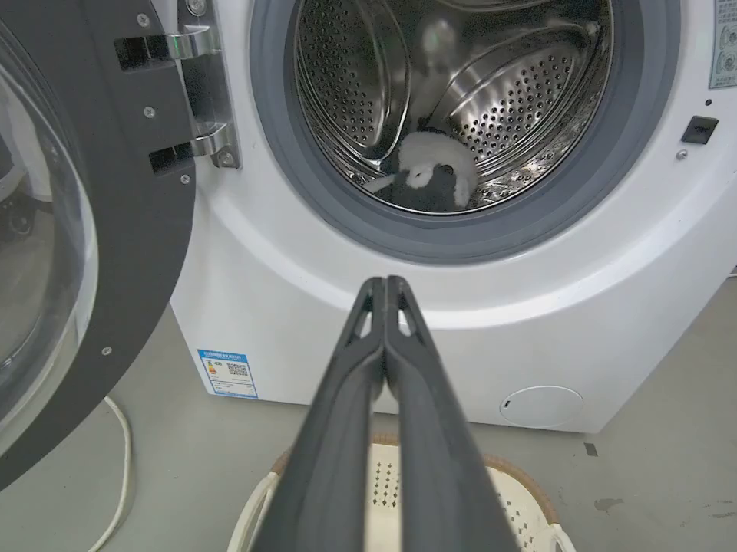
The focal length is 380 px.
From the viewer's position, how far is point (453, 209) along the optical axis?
0.442 m

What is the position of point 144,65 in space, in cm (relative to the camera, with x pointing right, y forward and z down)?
(-15.5, 25.9, -14.6)

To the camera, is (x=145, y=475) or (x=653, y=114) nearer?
(x=653, y=114)

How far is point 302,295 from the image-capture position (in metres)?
0.435

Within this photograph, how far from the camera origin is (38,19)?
0.655 feet

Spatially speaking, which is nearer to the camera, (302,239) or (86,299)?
(86,299)

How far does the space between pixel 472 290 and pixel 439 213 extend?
0.102 meters

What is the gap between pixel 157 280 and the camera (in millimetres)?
329

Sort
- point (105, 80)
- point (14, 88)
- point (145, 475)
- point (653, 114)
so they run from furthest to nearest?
point (145, 475)
point (653, 114)
point (105, 80)
point (14, 88)

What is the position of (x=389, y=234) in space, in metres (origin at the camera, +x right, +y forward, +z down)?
(0.021, 0.396, -0.043)

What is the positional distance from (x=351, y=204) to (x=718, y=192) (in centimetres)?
34.0

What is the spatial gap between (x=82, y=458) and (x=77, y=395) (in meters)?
0.343

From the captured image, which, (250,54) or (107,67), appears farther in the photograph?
(250,54)

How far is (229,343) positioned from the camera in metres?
0.508

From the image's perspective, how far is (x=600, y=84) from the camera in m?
0.308

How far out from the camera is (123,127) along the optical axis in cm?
25.6

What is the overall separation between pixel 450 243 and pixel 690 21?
261 millimetres

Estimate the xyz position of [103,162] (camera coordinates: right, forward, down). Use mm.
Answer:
(-177, 255, -76)

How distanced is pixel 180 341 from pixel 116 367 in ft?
1.307

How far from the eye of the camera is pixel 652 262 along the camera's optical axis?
13.55 inches

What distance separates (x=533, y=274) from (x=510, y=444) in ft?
1.044

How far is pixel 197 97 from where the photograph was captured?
0.318 meters

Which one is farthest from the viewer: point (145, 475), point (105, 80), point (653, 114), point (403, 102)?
point (145, 475)
